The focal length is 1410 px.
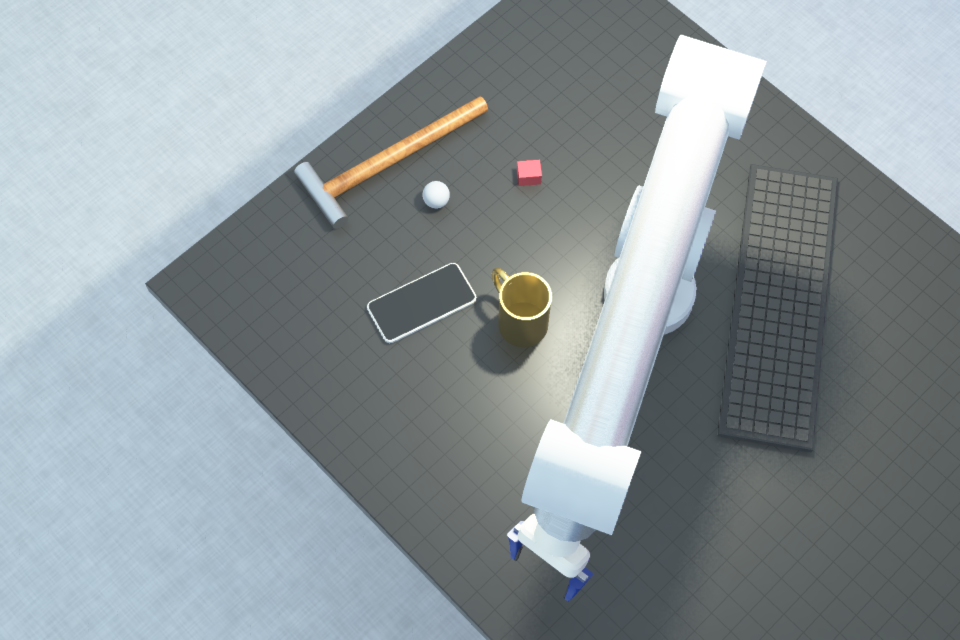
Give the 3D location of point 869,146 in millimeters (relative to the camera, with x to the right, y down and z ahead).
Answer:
(785, -350, 2849)

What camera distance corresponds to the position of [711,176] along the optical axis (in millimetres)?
1653

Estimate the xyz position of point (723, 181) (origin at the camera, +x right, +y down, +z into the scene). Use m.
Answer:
(0.364, -0.207, 2.112)

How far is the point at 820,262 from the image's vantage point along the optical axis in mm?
2038

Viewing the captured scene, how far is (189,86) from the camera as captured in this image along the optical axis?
290.0cm

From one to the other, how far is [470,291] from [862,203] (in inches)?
23.63

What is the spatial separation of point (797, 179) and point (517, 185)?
0.415 m

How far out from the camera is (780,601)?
185.1cm

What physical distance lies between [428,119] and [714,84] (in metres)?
0.613

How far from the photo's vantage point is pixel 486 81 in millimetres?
2184

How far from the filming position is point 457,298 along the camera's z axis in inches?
79.56

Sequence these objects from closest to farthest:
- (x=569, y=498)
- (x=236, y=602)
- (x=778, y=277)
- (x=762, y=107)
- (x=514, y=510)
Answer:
(x=569, y=498) → (x=514, y=510) → (x=778, y=277) → (x=762, y=107) → (x=236, y=602)

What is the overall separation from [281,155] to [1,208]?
55.6 cm

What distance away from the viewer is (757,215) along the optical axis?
2.069 metres

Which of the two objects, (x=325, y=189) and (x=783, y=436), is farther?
(x=325, y=189)

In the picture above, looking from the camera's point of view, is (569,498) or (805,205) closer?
(569,498)

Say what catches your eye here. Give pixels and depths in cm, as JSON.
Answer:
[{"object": "block", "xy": [529, 172], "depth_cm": 208.8}, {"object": "phone", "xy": [421, 302], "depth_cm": 201.8}]

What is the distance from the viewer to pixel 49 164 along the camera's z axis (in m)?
2.821
